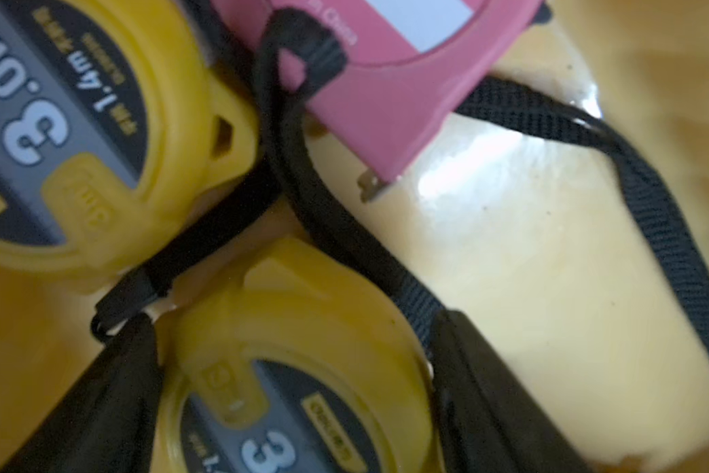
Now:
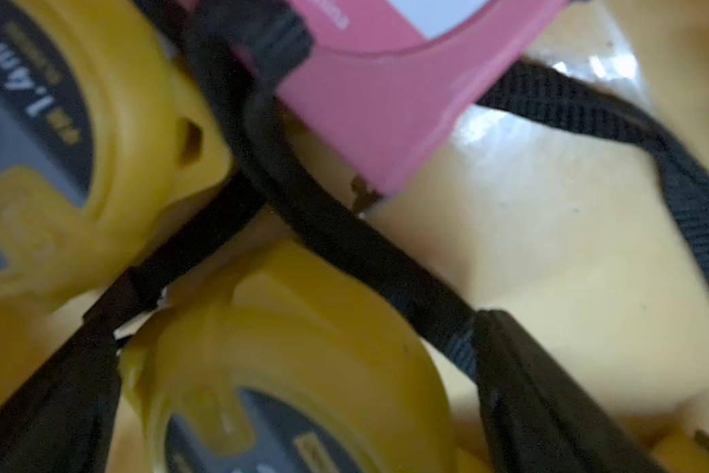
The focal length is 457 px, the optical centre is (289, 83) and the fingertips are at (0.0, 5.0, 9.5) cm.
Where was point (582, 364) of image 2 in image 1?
[561, 359]
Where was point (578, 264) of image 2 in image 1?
[552, 263]
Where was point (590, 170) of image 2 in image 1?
[559, 176]
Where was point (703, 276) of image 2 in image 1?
[663, 272]
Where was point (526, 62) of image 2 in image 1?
[501, 78]
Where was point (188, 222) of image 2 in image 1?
[207, 213]
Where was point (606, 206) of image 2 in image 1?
[574, 209]
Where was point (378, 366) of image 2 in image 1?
[373, 334]
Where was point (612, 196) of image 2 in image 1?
[579, 200]
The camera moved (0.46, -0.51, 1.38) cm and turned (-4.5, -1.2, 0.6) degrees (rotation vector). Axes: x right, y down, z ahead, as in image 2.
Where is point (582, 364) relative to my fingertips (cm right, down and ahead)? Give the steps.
Match in image 1: (561, 359)
Lens distortion: small
Corrected for the turn = (561, 359) rotated by (4.5, 1.2, -0.6) degrees = (565, 312)
Disparity in y = 312 - 364 = -52 px
Pixels from centre = 312 - 83 = 229 px
Depth = (focal length × move down - pixels from centre × move ahead) / disparity = (457 × (-0.51) - 229 × 1.38) / (-52) = (-233.07 - 316.02) / (-52) = -549.09 / (-52) = 10.6 cm
Right of the camera ≈ 6.8 cm
Down from the camera ≈ 6.1 cm
Offset = (right, down, depth) - fingertips = (6.8, 6.1, 10.6) - (0.0, 5.0, 9.5) = (6.8, 1.1, 1.1) cm
Between the fingers? no
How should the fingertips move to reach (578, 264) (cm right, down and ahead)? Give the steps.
Match in image 1: (552, 263)
Lens distortion: small
Corrected for the turn = (552, 263) rotated by (4.5, 1.2, -0.6) degrees = (559, 222)
Disparity in y = 222 - 264 = -42 px
Pixels from centre = 222 - 83 = 139 px
Depth = (focal length × move down - pixels from centre × move ahead) / disparity = (457 × (-0.51) - 139 × 1.38) / (-42) = (-233.07 - 191.82) / (-42) = -424.89 / (-42) = 10.1 cm
Right of the camera ≈ 6.4 cm
Down from the camera ≈ 3.8 cm
Offset = (right, down, depth) - fingertips = (6.4, 3.8, 10.1) - (0.0, 5.0, 9.5) = (6.4, -1.2, 0.6) cm
Between the fingers? no
